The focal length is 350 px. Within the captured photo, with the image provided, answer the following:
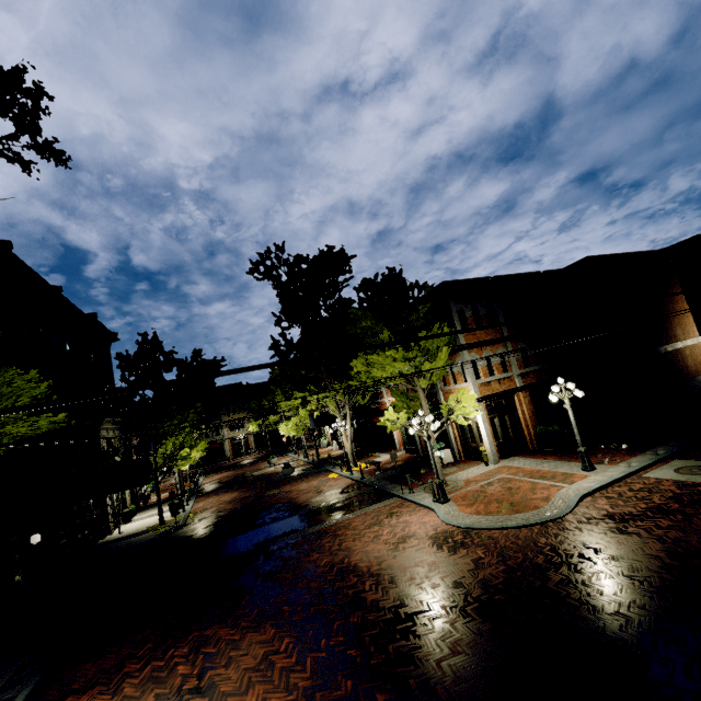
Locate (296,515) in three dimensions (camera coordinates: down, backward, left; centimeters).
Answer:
(811, -1723, 267)

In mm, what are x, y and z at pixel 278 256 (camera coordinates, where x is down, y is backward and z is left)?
(-6922, -25906, 5303)

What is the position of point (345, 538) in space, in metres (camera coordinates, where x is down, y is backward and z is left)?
(6.89, -12.86, 0.18)

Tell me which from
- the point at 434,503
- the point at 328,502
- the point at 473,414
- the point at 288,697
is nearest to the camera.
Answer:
the point at 288,697

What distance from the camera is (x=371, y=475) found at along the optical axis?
70.3 feet

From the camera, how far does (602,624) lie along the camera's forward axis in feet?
20.5

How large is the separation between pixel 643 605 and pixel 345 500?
43.0ft

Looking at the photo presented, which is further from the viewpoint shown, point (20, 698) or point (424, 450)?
point (424, 450)

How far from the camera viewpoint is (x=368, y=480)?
66.9 feet

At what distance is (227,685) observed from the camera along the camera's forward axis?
6.89m

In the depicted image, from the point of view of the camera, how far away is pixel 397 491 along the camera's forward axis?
16.9 meters

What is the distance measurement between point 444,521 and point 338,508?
19.9 feet

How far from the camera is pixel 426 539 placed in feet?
36.9

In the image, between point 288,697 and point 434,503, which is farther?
point 434,503

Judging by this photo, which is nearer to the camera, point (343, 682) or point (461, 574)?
point (343, 682)

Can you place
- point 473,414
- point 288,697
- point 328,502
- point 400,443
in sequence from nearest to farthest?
point 288,697
point 473,414
point 328,502
point 400,443

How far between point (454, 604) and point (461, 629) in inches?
32.7

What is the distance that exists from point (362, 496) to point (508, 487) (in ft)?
23.7

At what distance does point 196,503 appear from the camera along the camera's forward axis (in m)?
26.4

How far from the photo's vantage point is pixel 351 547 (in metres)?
12.0

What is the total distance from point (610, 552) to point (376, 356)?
965 centimetres

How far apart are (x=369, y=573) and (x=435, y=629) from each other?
3128mm

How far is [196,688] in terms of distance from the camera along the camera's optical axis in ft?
22.9
